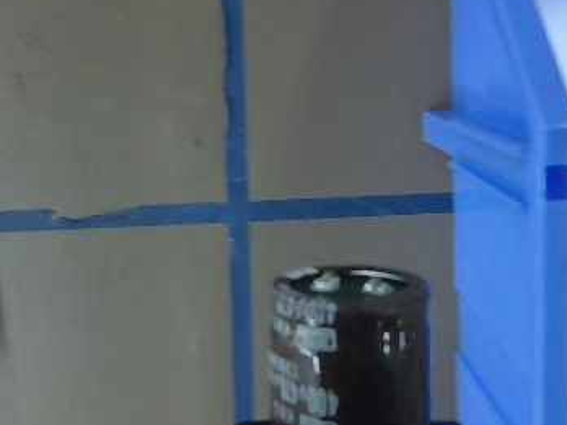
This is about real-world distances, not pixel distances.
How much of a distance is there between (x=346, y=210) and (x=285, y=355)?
0.208 metres

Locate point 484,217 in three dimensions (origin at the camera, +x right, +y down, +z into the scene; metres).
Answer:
(0.077, 0.002, 0.287)

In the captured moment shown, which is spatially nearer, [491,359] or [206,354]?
[491,359]

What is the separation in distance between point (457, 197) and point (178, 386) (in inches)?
6.23

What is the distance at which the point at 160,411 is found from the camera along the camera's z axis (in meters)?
0.366

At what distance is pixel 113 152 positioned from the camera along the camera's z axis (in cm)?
33.5

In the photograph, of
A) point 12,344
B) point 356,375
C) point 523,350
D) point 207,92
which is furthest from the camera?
point 12,344

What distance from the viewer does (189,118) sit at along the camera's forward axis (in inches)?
13.10

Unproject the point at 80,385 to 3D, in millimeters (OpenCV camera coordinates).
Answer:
(-96, 81, 360)

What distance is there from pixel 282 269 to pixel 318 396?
0.702ft

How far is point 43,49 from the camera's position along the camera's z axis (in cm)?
32.2

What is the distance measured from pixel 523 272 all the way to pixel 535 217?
0.116 feet

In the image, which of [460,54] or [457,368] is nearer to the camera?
[460,54]

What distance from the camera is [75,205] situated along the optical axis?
0.339 meters

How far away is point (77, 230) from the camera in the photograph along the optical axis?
0.342m

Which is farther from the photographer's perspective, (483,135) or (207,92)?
(207,92)

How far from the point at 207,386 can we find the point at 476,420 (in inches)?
4.93

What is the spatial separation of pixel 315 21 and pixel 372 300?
213 millimetres

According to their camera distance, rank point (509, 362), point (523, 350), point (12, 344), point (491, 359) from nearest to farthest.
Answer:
point (523, 350)
point (509, 362)
point (491, 359)
point (12, 344)

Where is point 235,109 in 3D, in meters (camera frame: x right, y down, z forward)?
(-0.021, -0.046, 0.333)

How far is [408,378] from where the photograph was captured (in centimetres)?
13.9

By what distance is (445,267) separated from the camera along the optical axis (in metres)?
0.356

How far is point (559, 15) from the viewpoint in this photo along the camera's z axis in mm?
321
